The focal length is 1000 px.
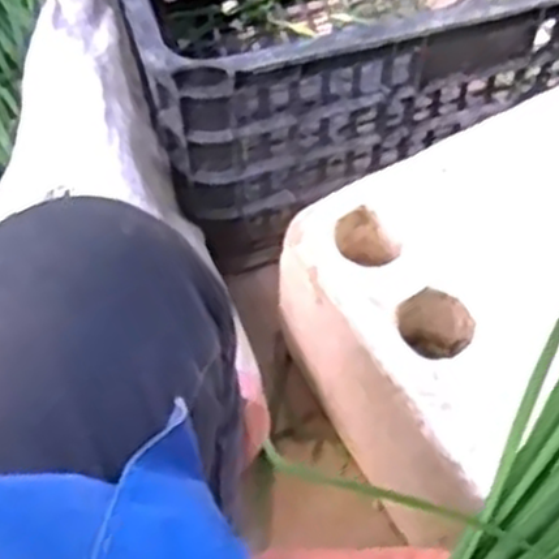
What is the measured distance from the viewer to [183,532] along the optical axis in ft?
1.154

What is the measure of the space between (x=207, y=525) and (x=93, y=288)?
0.119 m

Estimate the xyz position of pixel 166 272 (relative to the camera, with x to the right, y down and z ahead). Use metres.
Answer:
(-0.049, -0.003, 0.441)

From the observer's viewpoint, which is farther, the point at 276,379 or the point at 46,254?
the point at 276,379

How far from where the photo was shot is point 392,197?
722mm

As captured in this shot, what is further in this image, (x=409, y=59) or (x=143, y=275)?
(x=409, y=59)

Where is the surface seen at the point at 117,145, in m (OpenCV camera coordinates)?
(-0.115, -0.097, 0.728)

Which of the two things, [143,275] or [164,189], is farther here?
[164,189]

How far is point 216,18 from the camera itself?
1.033 metres

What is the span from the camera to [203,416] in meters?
0.451

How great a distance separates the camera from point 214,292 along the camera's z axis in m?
0.467

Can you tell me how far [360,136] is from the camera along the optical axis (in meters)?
0.787

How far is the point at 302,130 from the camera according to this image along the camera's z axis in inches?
29.95

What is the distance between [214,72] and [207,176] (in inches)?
4.69

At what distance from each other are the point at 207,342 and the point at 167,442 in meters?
0.067

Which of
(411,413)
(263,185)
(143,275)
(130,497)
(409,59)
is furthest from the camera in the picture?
(263,185)

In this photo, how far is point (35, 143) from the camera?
29.27 inches

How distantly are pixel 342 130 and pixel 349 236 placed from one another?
0.303 ft

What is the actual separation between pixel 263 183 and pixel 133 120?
0.117m

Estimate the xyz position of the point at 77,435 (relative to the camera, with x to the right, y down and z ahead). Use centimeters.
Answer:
(-8.0, 6.2, 41.9)

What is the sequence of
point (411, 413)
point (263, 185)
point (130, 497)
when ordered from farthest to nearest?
point (263, 185) > point (411, 413) > point (130, 497)

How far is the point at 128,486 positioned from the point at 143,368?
69 mm

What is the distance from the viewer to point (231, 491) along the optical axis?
1.614 feet
